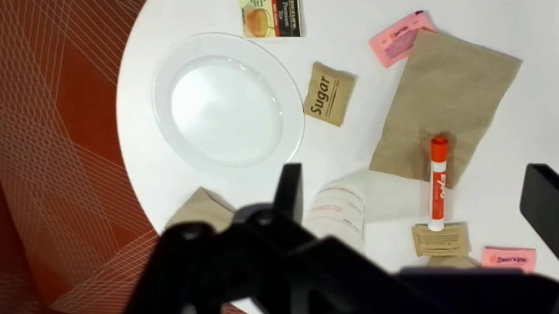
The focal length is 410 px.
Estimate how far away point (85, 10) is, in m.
0.73
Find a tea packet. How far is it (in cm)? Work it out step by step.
Pixel: (270, 11)
Opposite edges: (241, 14), (300, 10)
Size in the image = sqrt((300 - 241)^2 + (14 - 10)^2) = 59 px
Real size: about 6.3 cm
Depth = focal length * real size / size in the image = 410 * 6.3 / 59 = 43.8 cm
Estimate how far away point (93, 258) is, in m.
1.08
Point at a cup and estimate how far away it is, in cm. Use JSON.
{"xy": [340, 206], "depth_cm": 44.6}
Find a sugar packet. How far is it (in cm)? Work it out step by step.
Pixel: (330, 94)
Opposite edges: (319, 119), (335, 70)
Size in the image = sqrt((335 - 319)^2 + (119 - 70)^2) = 52 px
Real size: about 5.9 cm
Depth = focal length * real size / size in the image = 410 * 5.9 / 52 = 46.5 cm
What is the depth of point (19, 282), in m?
1.17
